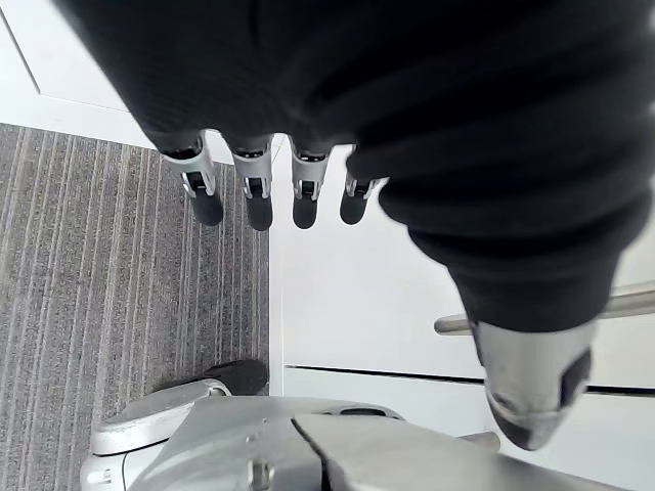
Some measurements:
Q1. The spot at pixel 472,303 further away than the spot at pixel 205,327? Return JSON.
A1. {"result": false}

Q2. Which is nearest the camera out of the spot at pixel 76,87 and the spot at pixel 494,458? Return JSON.
A2. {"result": "spot at pixel 494,458"}

Q3. From this vantage point, how far off is the spot at pixel 24,140? Measure in centimeters. No need to be exact. Return JSON.
A3. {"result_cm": 52}

Q4. Need depth of the spot at pixel 90,302 from the camera. Measure in centimeters. No need to be exact. Return JSON.
A4. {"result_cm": 51}

Q5. The spot at pixel 229,242: less than 80 centimeters from camera? Return JSON.
A5. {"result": true}

